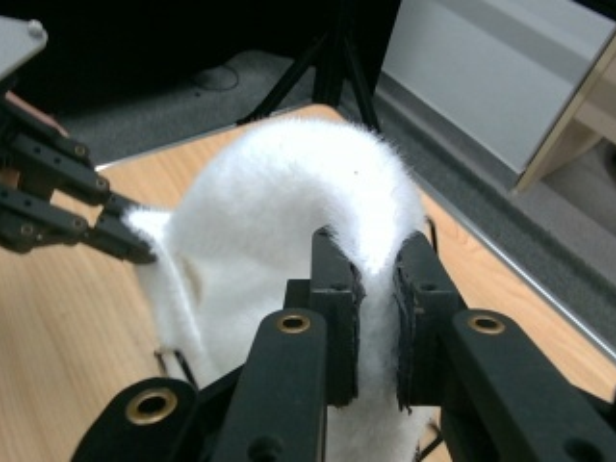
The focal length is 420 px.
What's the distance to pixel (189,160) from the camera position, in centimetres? Around 50.7 cm.
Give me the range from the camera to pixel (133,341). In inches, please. Its depth is about 14.2 in.
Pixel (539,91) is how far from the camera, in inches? Estimated at 48.2 in.
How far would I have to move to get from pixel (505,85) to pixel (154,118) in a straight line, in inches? Close to 47.0 in.
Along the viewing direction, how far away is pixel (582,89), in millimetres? 1128 mm from the camera.
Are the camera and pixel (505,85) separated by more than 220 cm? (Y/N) N
